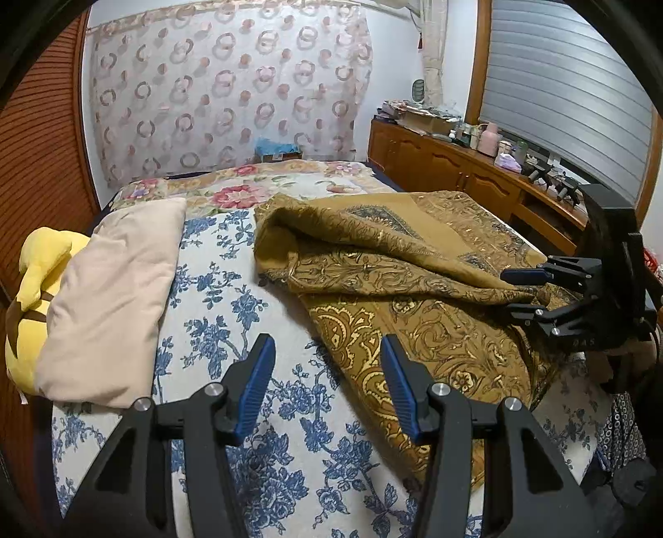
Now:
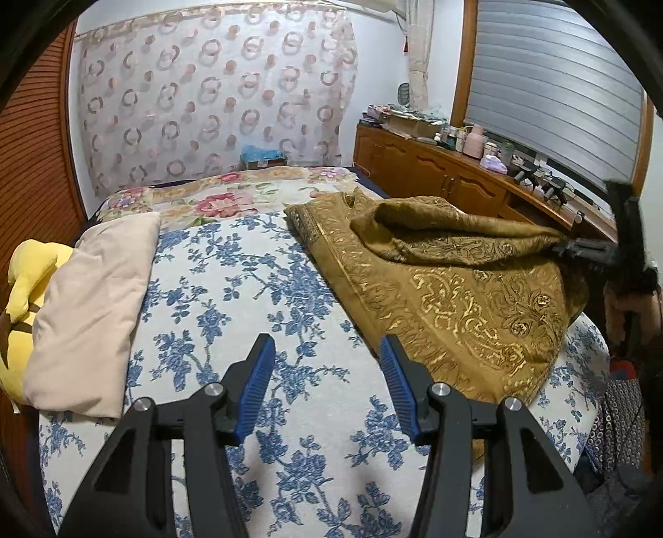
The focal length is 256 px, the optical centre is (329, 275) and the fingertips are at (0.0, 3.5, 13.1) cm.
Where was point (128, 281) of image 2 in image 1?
[154, 266]
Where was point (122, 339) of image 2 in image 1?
[150, 325]
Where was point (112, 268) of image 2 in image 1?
[136, 253]
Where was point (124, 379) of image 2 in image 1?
[152, 367]
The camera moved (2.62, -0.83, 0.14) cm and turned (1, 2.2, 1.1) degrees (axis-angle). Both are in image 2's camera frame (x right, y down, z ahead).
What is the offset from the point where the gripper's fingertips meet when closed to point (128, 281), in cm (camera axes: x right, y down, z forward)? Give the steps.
Match in image 1: (154, 266)
Lens distortion: too large to triangulate
Depth by eye ≈ 20.1 cm
Right of the camera ≈ -20.5 cm
Down from the camera ≈ 0.6 cm
From the fingertips = (right, down, depth) - fingertips = (-20.5, 0.6, 20.1) - (0.0, 3.5, 13.1) = (-20.5, -2.9, 7.0) cm
Between the fingers? no
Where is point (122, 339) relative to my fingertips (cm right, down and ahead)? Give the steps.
Match in image 1: (150, 325)
Lens distortion: too large to triangulate
Depth by eye ≈ 15.8 cm
Right of the camera ≈ -17.4 cm
Down from the camera ≈ 5.4 cm
From the fingertips = (right, down, depth) - fingertips = (-17.4, 5.4, 15.8) - (0.0, 3.5, 13.1) = (-17.4, 1.9, 2.7) cm
Between the fingers? no
